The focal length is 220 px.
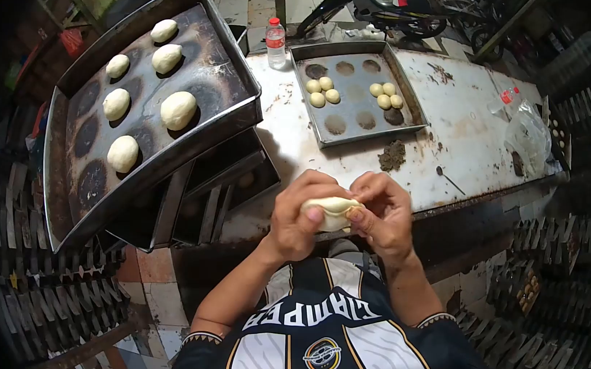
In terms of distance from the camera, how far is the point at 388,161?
697 millimetres

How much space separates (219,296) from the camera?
13.04 inches

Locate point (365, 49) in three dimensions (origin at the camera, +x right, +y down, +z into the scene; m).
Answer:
(0.284, -0.581, 0.786)

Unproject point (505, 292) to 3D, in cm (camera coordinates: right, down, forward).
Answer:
(185.4, 95.3, 112.6)

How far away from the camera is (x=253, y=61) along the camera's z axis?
772 mm

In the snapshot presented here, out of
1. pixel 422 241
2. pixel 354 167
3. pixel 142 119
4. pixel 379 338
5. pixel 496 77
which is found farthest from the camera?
pixel 422 241

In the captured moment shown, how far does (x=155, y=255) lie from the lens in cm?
154.2

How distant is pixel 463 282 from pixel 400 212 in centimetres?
206.1

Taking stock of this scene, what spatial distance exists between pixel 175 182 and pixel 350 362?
0.327 metres

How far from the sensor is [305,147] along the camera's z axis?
2.355ft

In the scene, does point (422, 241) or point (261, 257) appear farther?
point (422, 241)

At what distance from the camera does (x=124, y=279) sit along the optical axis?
157.3 cm

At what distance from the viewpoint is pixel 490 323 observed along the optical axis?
888mm

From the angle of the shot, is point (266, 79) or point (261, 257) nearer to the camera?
point (261, 257)

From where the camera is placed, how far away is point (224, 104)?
28.5cm

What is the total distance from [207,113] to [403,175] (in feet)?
2.151

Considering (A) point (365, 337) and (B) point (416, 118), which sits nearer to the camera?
(A) point (365, 337)

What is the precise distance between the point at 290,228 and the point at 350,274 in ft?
0.783

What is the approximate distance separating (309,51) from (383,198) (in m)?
0.703

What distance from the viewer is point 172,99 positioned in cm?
25.4

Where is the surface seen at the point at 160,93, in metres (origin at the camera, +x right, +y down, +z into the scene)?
(-0.220, -0.148, 0.290)

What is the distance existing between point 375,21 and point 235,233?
2.399 meters

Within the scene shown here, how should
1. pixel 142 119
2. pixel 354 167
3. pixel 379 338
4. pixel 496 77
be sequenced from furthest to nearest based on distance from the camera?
pixel 496 77 → pixel 354 167 → pixel 142 119 → pixel 379 338
